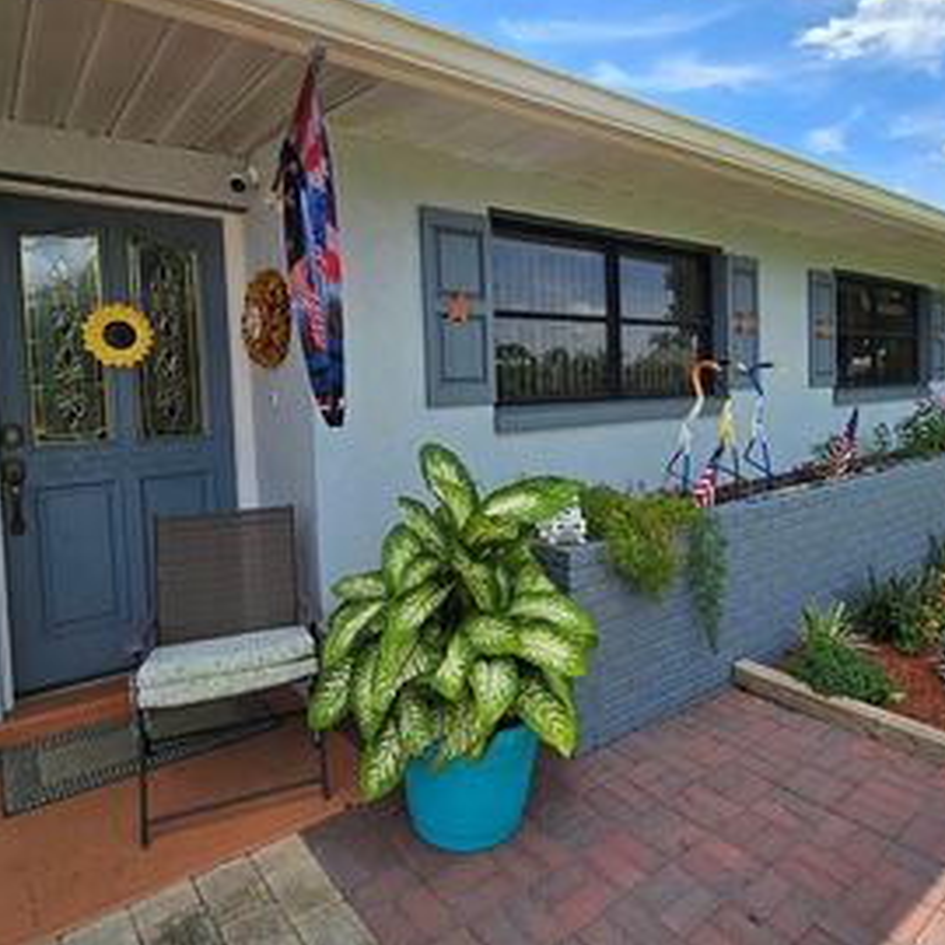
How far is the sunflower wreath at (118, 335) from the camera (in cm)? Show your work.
Opposite edges: (81, 334), (154, 334)
Physical span: about 33.5 cm
Apparent span = 154 - 81 = 73 px
Focal length: about 690 px
Distance = focal length * physical span / apparent span = 690 * 33.5 / 73 = 316.6 cm
